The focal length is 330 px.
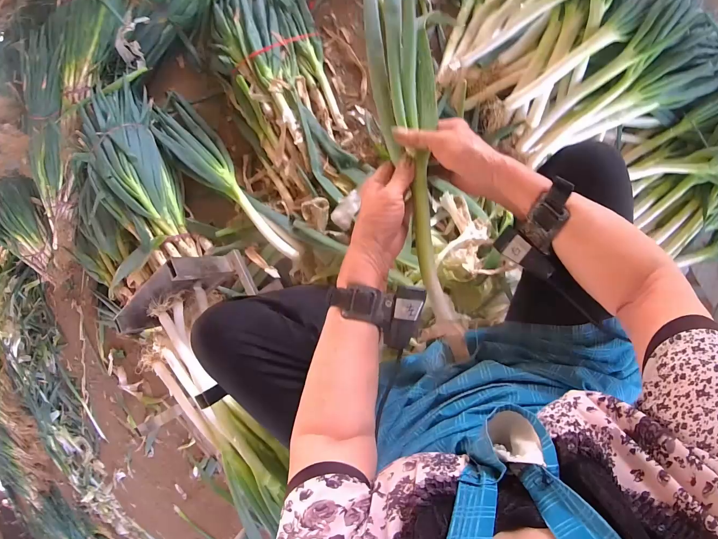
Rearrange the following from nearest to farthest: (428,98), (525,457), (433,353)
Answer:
(525,457), (428,98), (433,353)

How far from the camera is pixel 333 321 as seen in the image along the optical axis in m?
0.34

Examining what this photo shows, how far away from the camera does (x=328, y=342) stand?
333 millimetres

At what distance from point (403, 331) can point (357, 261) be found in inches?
3.51

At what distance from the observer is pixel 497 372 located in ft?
1.06

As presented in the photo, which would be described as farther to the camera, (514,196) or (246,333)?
(246,333)

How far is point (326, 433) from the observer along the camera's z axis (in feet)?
0.98

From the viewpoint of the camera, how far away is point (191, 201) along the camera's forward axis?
94.5cm

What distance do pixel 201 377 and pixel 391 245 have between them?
533 mm

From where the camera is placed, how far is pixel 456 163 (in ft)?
1.08

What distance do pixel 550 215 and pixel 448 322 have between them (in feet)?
0.56

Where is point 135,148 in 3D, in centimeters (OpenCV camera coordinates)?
(-70.2, -37.0, 81.6)

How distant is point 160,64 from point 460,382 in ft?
4.63

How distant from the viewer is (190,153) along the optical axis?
0.90 meters

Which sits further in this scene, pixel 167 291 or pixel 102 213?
pixel 102 213

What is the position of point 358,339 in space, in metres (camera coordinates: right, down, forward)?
(-0.001, 0.070, 0.330)

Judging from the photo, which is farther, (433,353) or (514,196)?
(433,353)

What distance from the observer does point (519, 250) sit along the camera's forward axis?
319 millimetres

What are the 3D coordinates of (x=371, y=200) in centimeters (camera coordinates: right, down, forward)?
(1.3, -7.4, 35.4)

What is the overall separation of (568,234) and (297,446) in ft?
1.11

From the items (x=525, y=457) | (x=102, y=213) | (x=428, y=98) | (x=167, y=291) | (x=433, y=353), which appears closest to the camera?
(x=525, y=457)

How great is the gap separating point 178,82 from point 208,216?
0.56 meters

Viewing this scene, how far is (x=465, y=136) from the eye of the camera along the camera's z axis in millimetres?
321
